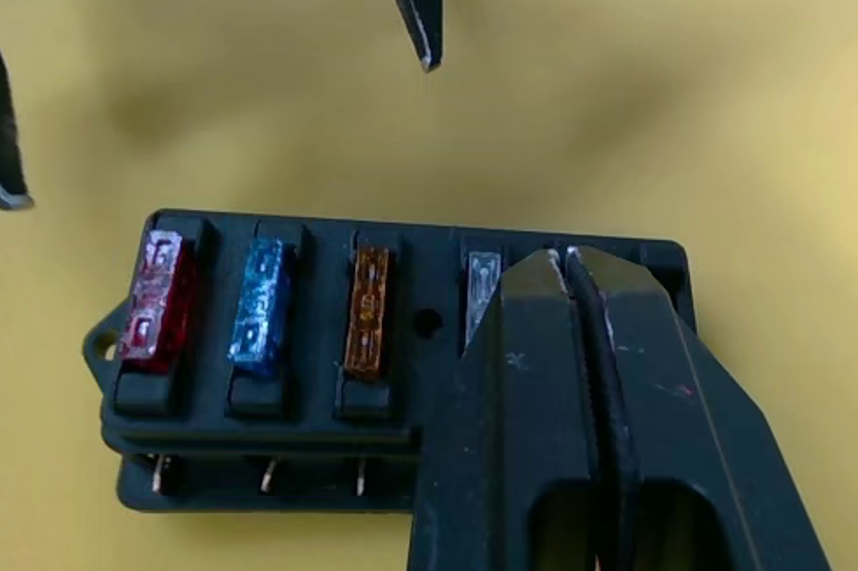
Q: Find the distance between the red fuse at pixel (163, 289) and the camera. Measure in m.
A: 0.110
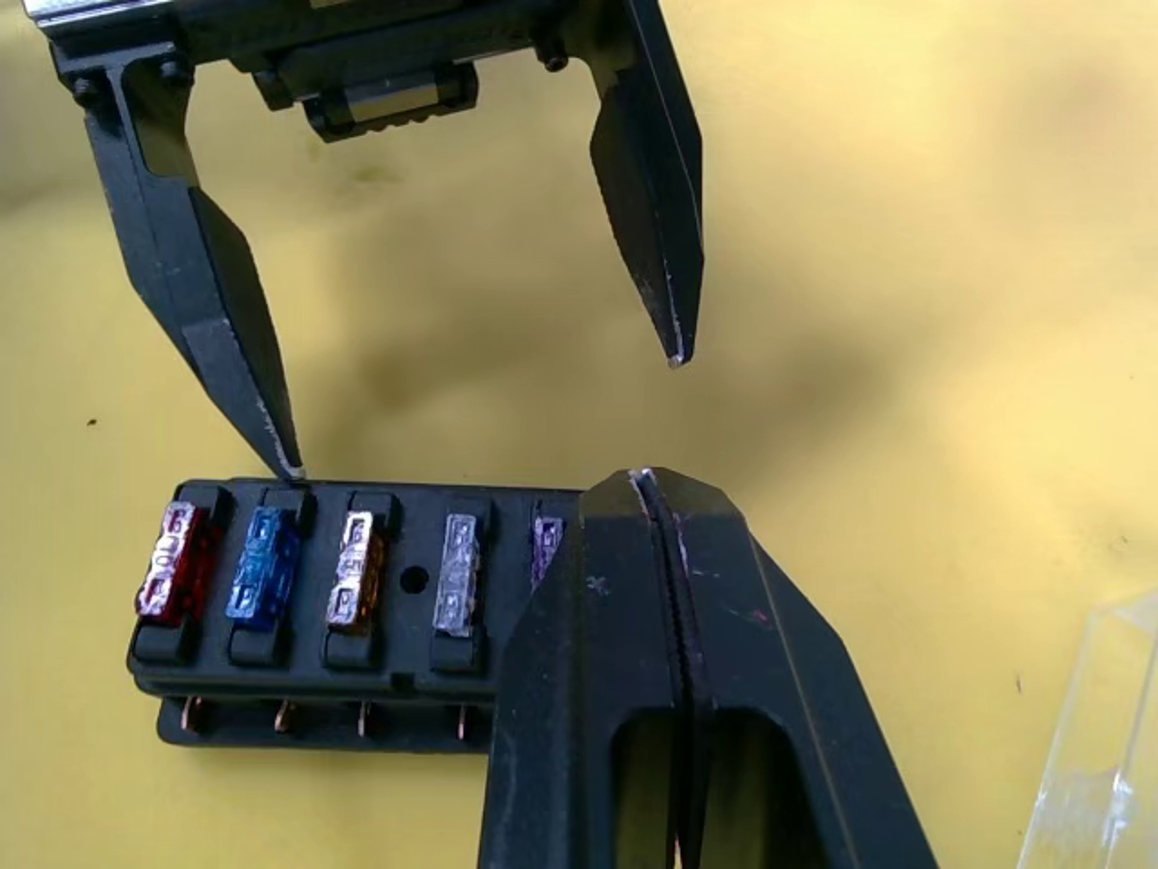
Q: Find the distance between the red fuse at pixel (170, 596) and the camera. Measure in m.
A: 0.113
